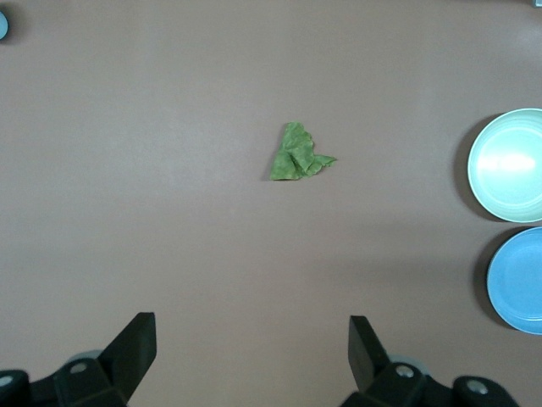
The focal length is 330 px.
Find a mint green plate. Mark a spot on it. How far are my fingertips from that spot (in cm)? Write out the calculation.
Where the fingertips would meet: at (253, 331), depth ≈ 16.4 cm
Mint green plate: at (505, 158), depth ≈ 58.2 cm
Ahead = object depth - fingertip depth = 58.2 - 16.4 = 41.8 cm
Right of the fingertips ≈ 42.4 cm
Down from the fingertips ≈ -14.8 cm
Straight-line distance = √(ahead² + right² + down²) = √(41.8² + 42.4² + (-14.8)²) = 61.4 cm
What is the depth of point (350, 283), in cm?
61.8
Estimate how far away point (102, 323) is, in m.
0.643
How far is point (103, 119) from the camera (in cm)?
61.8
